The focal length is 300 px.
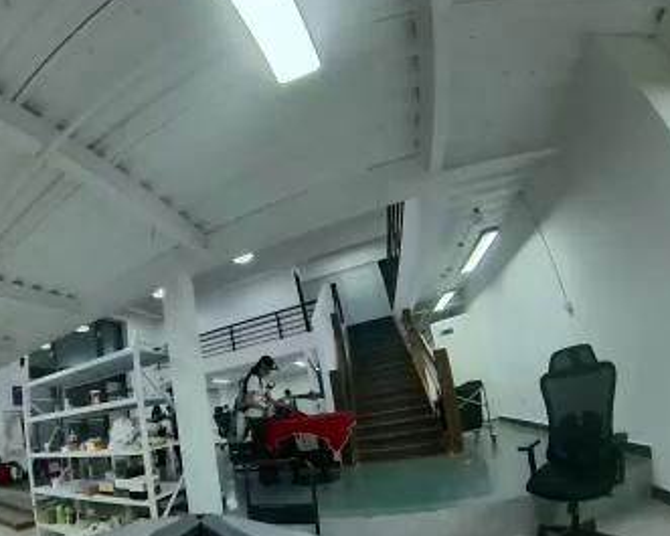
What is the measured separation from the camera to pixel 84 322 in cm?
286.9

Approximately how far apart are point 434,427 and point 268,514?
308.0 cm

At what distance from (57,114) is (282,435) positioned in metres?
3.290

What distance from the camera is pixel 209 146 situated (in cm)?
194.1

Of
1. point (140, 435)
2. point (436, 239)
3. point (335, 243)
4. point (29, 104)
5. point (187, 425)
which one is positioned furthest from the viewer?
point (335, 243)

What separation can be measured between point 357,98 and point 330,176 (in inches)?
28.89

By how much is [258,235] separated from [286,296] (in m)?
6.435

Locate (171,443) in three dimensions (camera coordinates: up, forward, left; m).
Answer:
(-1.423, 1.964, 1.271)

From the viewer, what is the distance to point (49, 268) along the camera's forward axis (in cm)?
215.5

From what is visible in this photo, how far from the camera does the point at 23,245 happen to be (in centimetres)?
175.8

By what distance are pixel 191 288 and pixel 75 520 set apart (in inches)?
111.88

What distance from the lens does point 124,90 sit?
4.394 ft

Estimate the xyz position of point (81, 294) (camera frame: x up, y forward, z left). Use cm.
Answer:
(-12.9, 279.2, 288.3)

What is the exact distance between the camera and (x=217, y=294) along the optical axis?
903.0 cm

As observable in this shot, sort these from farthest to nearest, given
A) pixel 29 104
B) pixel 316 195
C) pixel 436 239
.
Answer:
pixel 436 239 → pixel 316 195 → pixel 29 104

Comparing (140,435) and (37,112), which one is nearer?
(37,112)

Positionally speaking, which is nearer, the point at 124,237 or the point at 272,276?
the point at 124,237

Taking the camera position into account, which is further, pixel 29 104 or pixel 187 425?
pixel 187 425

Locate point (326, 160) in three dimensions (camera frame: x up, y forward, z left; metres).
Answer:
(0.807, 2.467, 0.033)

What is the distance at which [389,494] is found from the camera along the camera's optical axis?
2303 millimetres

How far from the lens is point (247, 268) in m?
8.468

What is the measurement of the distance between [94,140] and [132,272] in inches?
66.75

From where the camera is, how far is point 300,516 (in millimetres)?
1575
